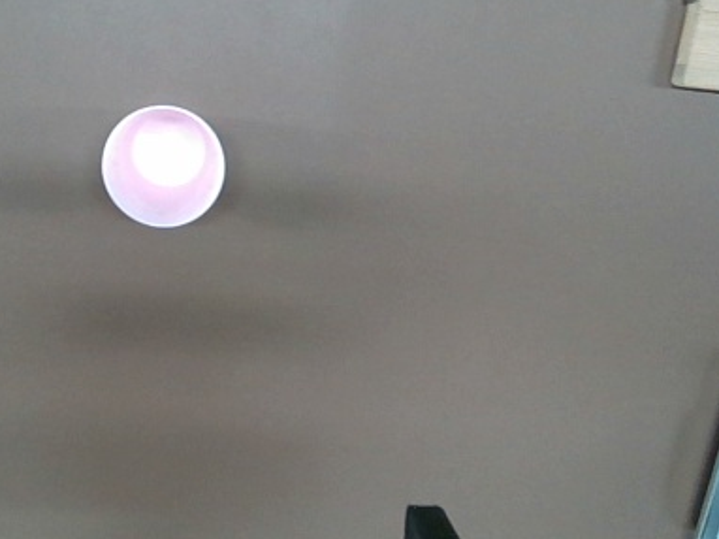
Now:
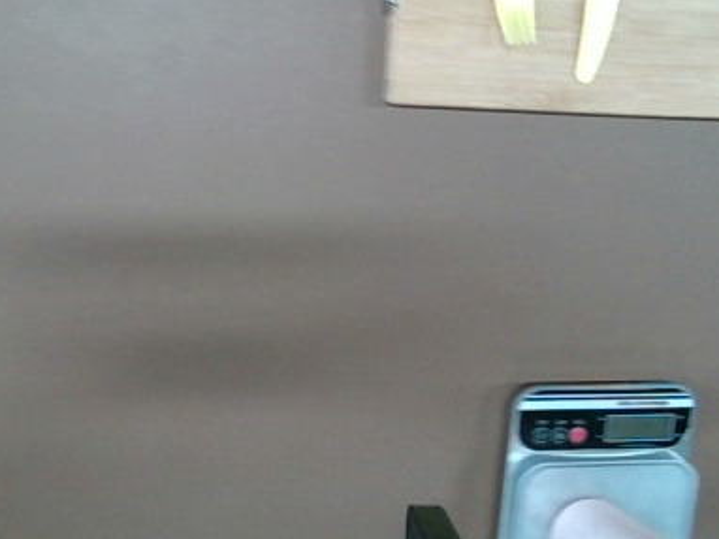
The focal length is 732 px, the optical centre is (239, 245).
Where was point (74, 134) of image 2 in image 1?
[399, 98]
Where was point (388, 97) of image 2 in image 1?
[678, 80]
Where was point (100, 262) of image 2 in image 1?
[405, 214]
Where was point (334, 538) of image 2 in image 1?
[567, 471]
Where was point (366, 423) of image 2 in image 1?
[611, 372]
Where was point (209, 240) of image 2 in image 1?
[502, 200]
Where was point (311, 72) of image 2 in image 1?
[613, 54]
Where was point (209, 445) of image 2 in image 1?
[473, 382]
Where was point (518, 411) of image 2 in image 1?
out of view
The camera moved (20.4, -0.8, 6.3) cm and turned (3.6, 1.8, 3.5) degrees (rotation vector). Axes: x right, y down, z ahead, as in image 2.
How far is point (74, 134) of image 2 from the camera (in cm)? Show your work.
In image 1: (399, 98)
Lens distortion: small
Without the rotation = (399, 98) rotated by (-3.6, -1.8, -3.5) degrees = (366, 137)
Shift in x = 366 - 74 = 292 px
Pixels from centre = 366 - 239 = 127 px
Depth = (focal length * move right - pixels from centre * move ahead) / shift = (732 * 20.4 - 127 * 6.3) / 292 = (14932.8 - 800.1) / 292 = 14132.7 / 292 = 48.4 cm
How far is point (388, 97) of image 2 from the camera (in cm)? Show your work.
In image 1: (678, 80)
Lens distortion: small
Without the rotation = (678, 80) rotated by (-3.6, -1.8, -3.5) degrees = (633, 105)
Shift in x = 633 - 388 = 245 px
Pixels from centre = 633 - 239 = 394 px
Depth = (focal length * move right - pixels from centre * move ahead) / shift = (732 * 20.4 - 394 * 6.3) / 245 = (14932.8 - 2482.2) / 245 = 12450.6 / 245 = 50.8 cm
